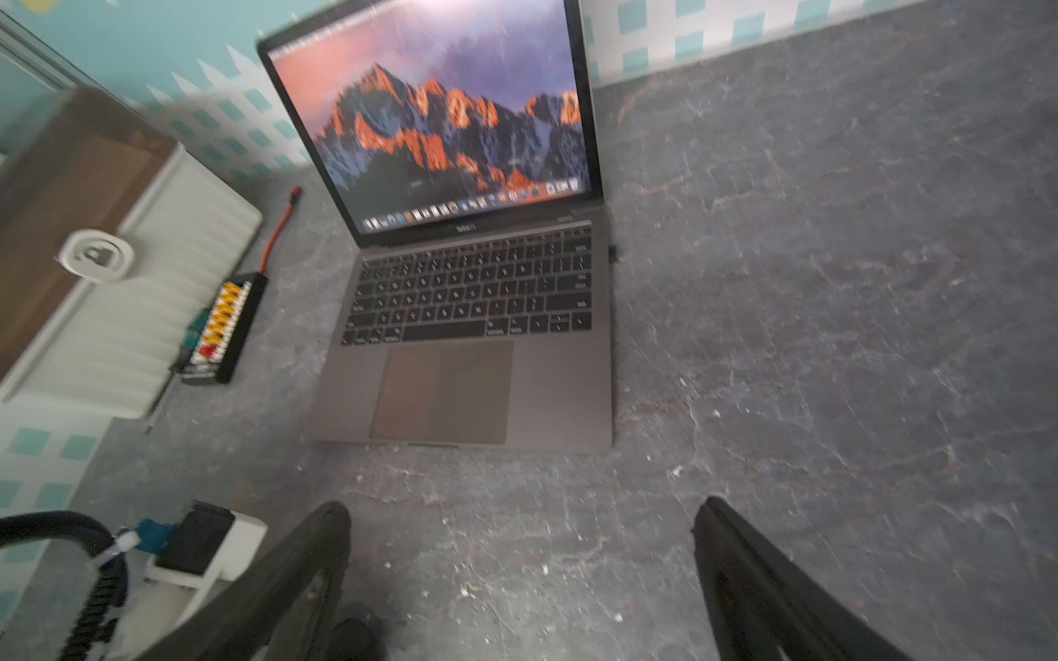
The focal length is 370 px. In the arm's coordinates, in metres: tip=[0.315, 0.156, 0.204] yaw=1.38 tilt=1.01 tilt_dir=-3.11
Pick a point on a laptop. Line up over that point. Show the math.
Laptop: at (435, 97)
Going straight down, the gripper lands at: (615, 537)
Error right in the image ~ -0.112 m
Error up in the image ~ 0.336 m
Image right, in the arm's axes = (cos(yaw), sin(yaw)) = (cos(1.38), sin(1.38)) = (0.190, 0.982)
Image up, in the arm's axes = (-sin(yaw), cos(yaw)) = (-0.982, 0.190)
Move = error right * image right + error up * image up = -0.112 * (0.190, 0.982) + 0.336 * (-0.982, 0.190) = (-0.351, -0.046) m
Goal = tip + move = (0.315, 0.156) + (-0.351, -0.046) = (-0.036, 0.110) m
Distance to move = sqrt((-0.351)**2 + (-0.046)**2) = 0.354 m
Lined up before the move (within 0.02 m)? 0.354 >= 0.02, so no
